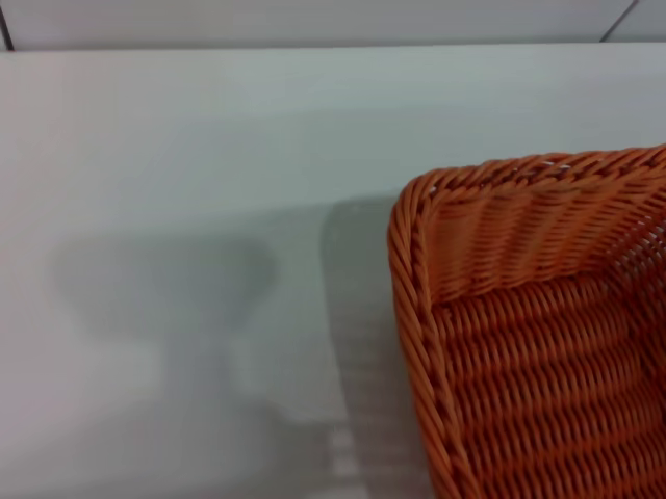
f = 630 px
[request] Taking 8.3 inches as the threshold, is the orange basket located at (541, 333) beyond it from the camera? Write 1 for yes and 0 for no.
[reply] 1
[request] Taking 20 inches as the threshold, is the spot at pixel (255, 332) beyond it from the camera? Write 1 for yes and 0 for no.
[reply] 0
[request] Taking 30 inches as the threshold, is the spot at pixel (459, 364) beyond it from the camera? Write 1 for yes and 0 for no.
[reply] 0
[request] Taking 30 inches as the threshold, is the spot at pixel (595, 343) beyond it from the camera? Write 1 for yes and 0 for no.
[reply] 0
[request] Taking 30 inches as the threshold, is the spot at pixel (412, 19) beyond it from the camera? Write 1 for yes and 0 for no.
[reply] 0
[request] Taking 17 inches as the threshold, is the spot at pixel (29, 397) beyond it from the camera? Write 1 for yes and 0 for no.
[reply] 0
